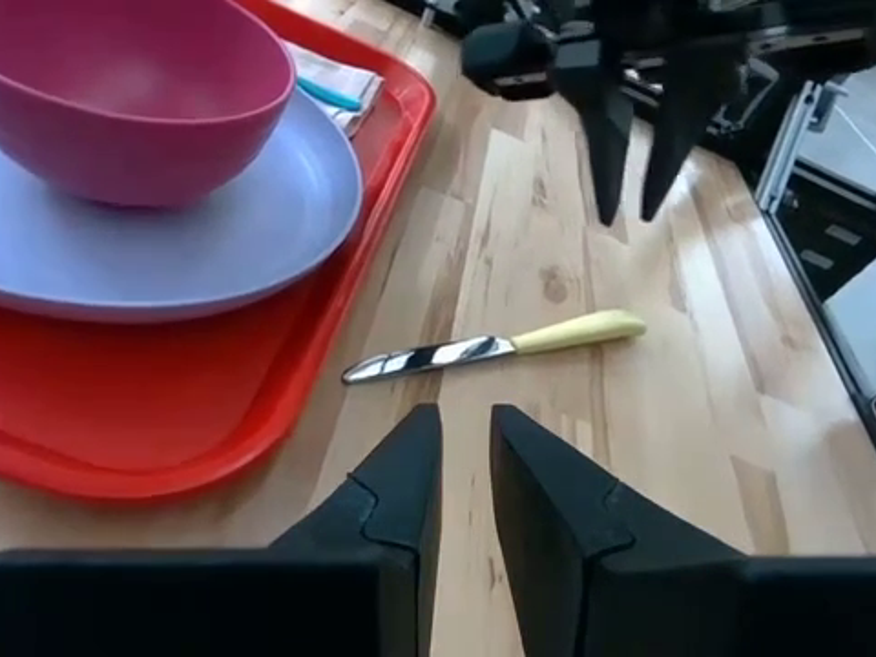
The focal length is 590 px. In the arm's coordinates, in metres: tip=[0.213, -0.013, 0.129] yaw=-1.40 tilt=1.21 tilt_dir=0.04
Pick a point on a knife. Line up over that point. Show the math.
Knife: at (497, 347)
Where the gripper would land: below the image
Error right in the image ≈ 0.080 m
Error up in the image ≈ 0.176 m
Image right, in the arm's axes = (cos(yaw), sin(yaw)) = (cos(-1.40), sin(-1.40)) = (0.170, -0.985)
Image up, in the arm's axes = (-sin(yaw), cos(yaw)) = (0.985, 0.170)
Move = error right × image right + error up × image up = 0.080 × (0.170, -0.985) + 0.176 × (0.985, 0.170) = (0.187, -0.049) m
Target = tip + move = (0.213, -0.013) + (0.187, -0.049) = (0.400, -0.062) m
Length of the move = √(0.187² + (-0.049)²) = 0.193 m
Already lined up (within 0.02 m)? 0.193 ≥ 0.02, so no
